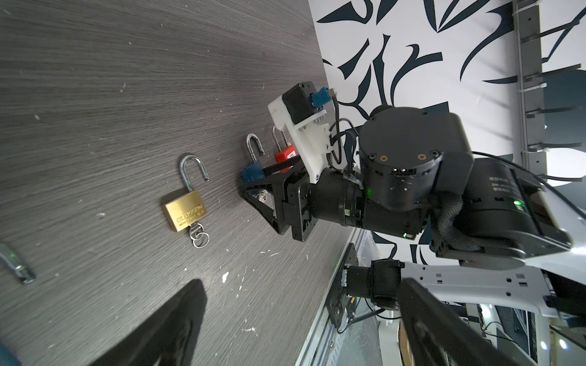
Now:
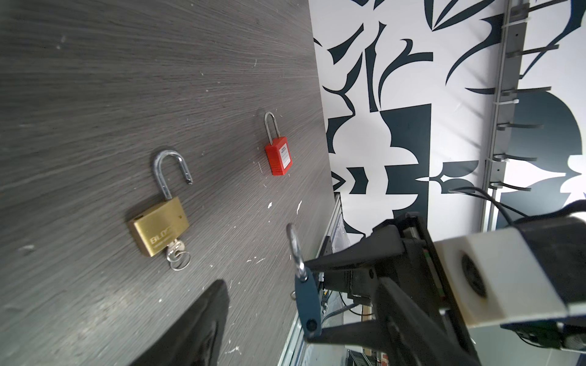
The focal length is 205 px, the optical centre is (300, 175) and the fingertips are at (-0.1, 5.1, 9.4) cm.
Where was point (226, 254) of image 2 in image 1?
[241, 243]
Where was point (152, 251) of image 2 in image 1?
[178, 227]
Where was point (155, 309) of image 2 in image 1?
[182, 275]
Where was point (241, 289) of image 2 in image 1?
[256, 276]
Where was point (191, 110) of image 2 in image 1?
[208, 126]
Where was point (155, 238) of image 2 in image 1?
[180, 218]
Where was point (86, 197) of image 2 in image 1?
[135, 185]
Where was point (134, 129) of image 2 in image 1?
[167, 141]
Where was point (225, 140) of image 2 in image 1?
[237, 149]
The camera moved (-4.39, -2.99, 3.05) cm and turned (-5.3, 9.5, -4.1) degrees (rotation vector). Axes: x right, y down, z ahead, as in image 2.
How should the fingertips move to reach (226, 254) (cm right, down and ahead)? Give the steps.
Match in image 1: (241, 243)
Lens distortion: small
Corrected for the turn = (241, 243) rotated by (5.3, -9.5, 4.1) degrees = (200, 220)
Disparity in y = 220 - 254 = -34 px
Pixels from centre = 220 - 175 = 45 px
Depth = (focal length * move down - pixels from centre * move ahead) / disparity = (205 * (-2.99) - 45 * 3.05) / (-34) = (-612.95 - 137.25) / (-34) = -750.2 / (-34) = 22.1 cm
Right of the camera ~ -7.9 cm
Down from the camera ~ 8.1 cm
From the fingertips = (right, down, depth) - fingertips = (-7.9, 8.1, 22.1) - (-0.1, 5.1, 9.4) = (-7.8, 3.0, 12.7) cm
Would the fingertips close on that exact spot? no
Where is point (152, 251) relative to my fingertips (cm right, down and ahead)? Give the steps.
Match in image 1: (178, 227)
Lens distortion: small
Corrected for the turn = (178, 227) rotated by (5.3, -9.5, 4.1) degrees = (126, 201)
Disparity in y = 201 - 251 = -50 px
Pixels from centre = 201 - 175 = 26 px
Depth = (focal length * move down - pixels from centre * move ahead) / disparity = (205 * (-2.99) - 26 * 3.05) / (-50) = (-612.95 - 79.3) / (-50) = -692.25 / (-50) = 13.8 cm
Right of the camera ~ -10.0 cm
Down from the camera ~ 4.8 cm
From the fingertips = (right, down, depth) - fingertips = (-10.0, 4.8, 13.8) - (-0.1, 5.1, 9.4) = (-9.9, -0.3, 4.4) cm
Would the fingertips close on that exact spot? no
